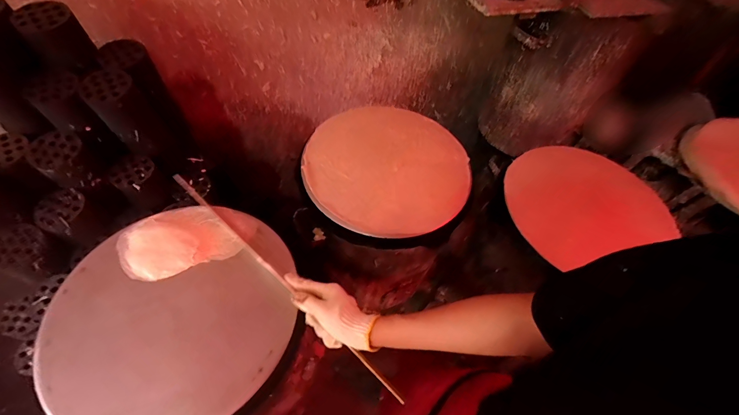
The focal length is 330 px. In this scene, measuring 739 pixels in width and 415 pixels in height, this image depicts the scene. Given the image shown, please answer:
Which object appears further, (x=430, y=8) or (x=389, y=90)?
(x=389, y=90)

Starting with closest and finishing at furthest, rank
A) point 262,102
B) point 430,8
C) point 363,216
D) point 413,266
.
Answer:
point 363,216
point 413,266
point 430,8
point 262,102

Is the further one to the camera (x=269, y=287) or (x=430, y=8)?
(x=430, y=8)

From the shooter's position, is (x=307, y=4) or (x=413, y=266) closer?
(x=413, y=266)

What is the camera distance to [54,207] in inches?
28.07

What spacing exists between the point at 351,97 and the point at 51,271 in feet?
3.209

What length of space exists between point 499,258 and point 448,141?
0.999ft

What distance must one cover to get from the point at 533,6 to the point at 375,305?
0.929 m

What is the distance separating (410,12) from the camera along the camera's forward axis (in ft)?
3.472

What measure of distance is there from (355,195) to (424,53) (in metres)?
0.773

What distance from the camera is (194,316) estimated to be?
1.733 feet

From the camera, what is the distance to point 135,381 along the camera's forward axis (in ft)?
1.530

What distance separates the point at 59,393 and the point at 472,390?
568mm

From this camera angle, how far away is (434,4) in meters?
1.054

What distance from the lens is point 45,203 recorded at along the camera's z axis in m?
0.719

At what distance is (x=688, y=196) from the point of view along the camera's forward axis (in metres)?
1.005

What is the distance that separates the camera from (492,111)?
1209 millimetres

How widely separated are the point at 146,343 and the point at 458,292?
865 millimetres

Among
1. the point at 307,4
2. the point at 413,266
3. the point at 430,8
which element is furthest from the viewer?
the point at 430,8

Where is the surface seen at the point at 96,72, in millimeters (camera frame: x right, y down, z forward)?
(-574, -285, 696)

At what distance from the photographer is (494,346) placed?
1.335 feet

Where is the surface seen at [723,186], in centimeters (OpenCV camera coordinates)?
(91.6, -5.3, 85.5)

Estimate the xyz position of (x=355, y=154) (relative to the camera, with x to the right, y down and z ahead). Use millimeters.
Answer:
(-32, -118, 743)
